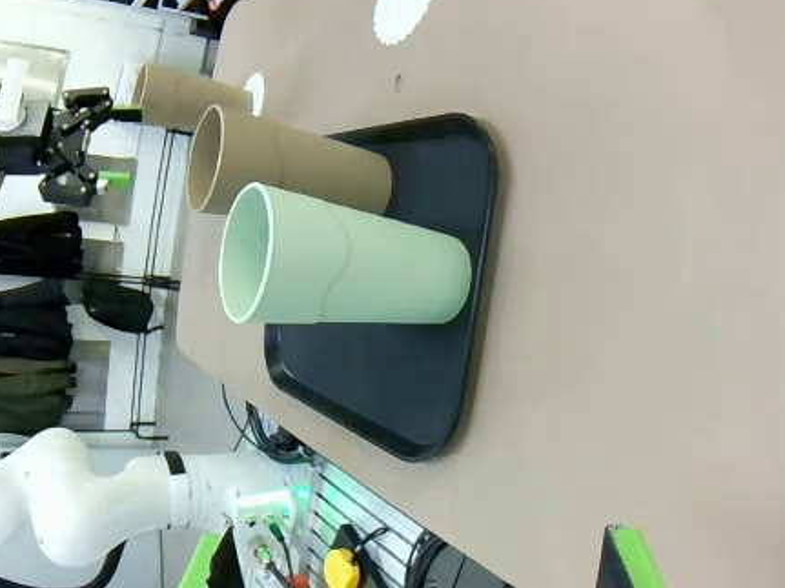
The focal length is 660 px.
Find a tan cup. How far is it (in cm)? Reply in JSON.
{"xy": [237, 148], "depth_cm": 45.9}
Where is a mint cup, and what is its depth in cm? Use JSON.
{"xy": [305, 259], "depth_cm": 37.7}
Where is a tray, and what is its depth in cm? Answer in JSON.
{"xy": [387, 381], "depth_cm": 54.8}
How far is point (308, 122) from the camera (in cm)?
69.5
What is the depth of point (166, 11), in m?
3.754
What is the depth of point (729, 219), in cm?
30.3
